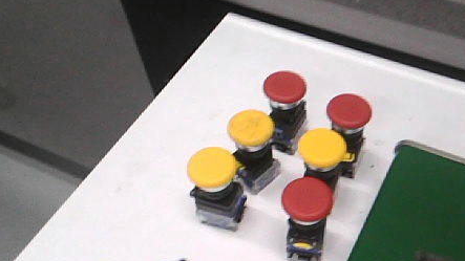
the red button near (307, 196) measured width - 3.7 cm
